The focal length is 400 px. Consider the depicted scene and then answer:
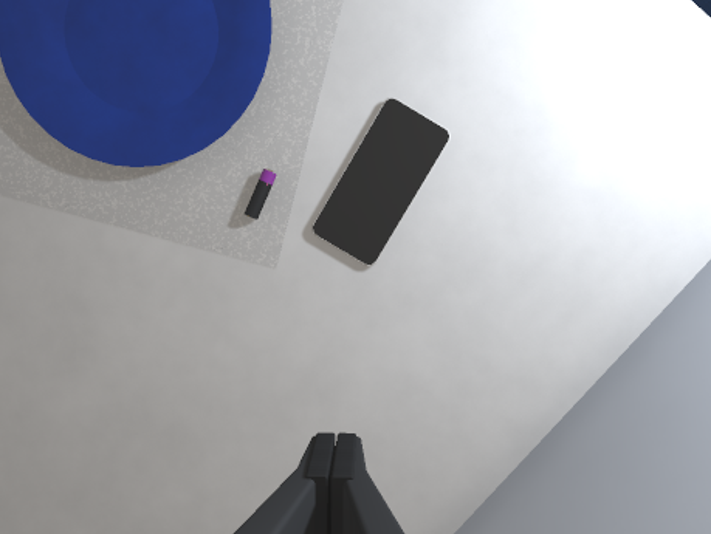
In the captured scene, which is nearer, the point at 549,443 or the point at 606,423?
the point at 606,423

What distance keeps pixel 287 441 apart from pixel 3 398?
310 millimetres

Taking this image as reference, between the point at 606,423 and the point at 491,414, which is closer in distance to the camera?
the point at 606,423

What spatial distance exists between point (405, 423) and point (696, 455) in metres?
0.24

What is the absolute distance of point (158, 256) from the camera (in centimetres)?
42.5

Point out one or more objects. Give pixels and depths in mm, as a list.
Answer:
- plate [133,53]: 404 mm
- phone [380,181]: 400 mm
- battery [261,194]: 401 mm

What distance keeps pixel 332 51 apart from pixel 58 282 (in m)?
0.37

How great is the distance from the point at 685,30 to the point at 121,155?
0.57 m

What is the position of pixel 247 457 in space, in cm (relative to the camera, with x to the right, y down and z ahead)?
(-11.6, 20.5, 43.9)

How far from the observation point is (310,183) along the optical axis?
1.351 feet

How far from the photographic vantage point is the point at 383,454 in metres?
0.43

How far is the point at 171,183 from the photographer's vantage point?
0.42 metres

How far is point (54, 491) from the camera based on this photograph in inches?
17.80

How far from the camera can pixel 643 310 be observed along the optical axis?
1.338 feet

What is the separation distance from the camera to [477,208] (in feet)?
1.33

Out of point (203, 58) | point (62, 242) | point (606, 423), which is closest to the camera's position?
point (606, 423)

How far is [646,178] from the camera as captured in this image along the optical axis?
1.301ft

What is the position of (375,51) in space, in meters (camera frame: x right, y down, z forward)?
(0.020, -0.215, 0.398)
